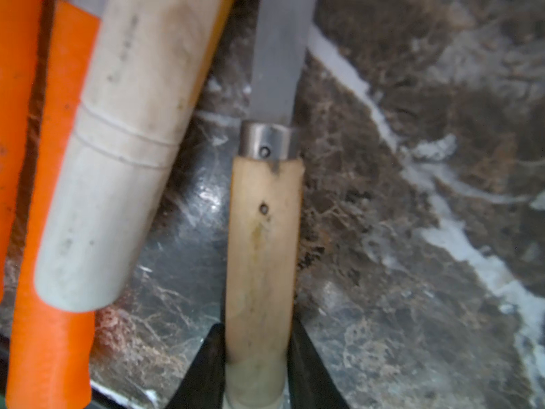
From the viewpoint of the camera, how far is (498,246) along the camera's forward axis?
0.083 meters

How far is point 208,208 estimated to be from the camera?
0.082 metres

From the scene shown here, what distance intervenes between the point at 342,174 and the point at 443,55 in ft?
0.129

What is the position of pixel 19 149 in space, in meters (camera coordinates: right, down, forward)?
(-0.082, -0.016, 0.068)

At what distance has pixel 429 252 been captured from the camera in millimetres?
84

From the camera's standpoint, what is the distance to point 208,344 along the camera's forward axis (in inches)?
3.01

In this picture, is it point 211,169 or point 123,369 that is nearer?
point 211,169

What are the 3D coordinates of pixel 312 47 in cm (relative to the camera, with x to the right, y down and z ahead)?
(1.1, -4.2, 6.6)

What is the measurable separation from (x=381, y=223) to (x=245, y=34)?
2.77 inches

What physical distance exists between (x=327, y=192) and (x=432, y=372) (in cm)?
8.8

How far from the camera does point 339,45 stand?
0.066 meters

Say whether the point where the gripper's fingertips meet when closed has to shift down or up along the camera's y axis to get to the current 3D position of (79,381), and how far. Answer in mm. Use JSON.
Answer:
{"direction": "down", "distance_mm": 20}

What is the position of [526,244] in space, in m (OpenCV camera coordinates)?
(0.084, 0.012, 0.082)

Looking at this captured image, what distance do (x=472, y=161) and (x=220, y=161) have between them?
0.079m

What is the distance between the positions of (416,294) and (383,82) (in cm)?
7.1

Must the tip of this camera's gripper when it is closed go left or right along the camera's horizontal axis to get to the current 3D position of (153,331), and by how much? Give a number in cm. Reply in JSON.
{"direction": "left", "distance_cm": 4.9}

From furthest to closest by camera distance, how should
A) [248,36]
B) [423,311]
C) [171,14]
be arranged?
[423,311] → [248,36] → [171,14]

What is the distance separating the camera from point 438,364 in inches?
3.93

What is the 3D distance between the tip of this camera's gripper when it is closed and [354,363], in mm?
44

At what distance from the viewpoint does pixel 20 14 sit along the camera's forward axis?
5.8cm

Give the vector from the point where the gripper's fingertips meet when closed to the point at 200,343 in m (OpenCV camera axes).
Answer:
(-0.027, 0.009, 0.007)

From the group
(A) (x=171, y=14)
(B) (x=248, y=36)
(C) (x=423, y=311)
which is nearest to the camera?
(A) (x=171, y=14)

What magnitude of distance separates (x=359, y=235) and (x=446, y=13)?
62 millimetres

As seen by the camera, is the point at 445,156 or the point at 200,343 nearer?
the point at 445,156

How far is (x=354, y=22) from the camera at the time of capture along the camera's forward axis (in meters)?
0.064

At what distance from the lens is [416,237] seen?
83mm

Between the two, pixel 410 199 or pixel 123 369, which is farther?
pixel 123 369
